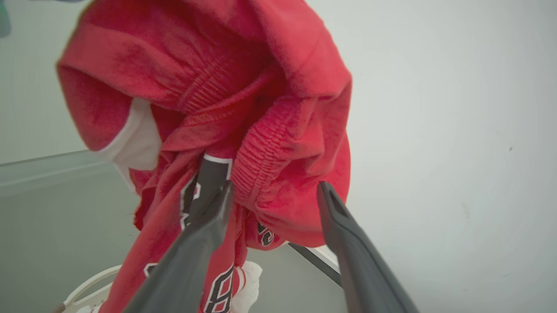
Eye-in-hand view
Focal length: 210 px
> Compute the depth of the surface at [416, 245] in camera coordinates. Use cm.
About 56.2 centimetres
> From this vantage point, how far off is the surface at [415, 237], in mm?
About 558 millimetres
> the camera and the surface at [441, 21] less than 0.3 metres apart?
No
